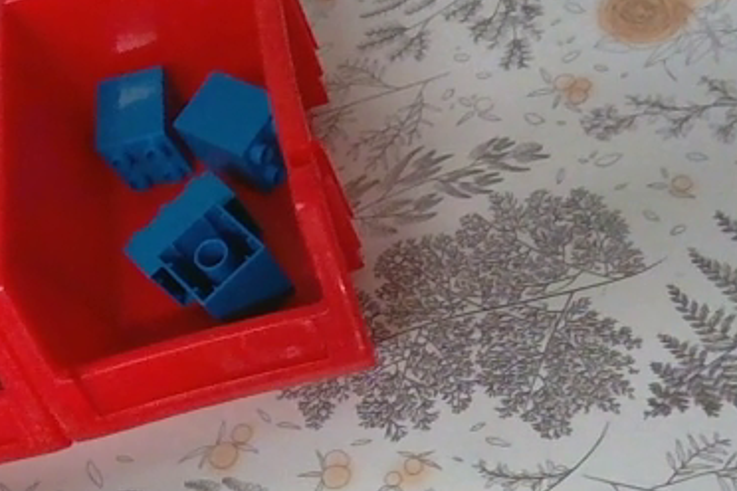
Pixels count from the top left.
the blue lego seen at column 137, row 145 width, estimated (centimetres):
3.3
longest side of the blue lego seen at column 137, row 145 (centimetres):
4.8
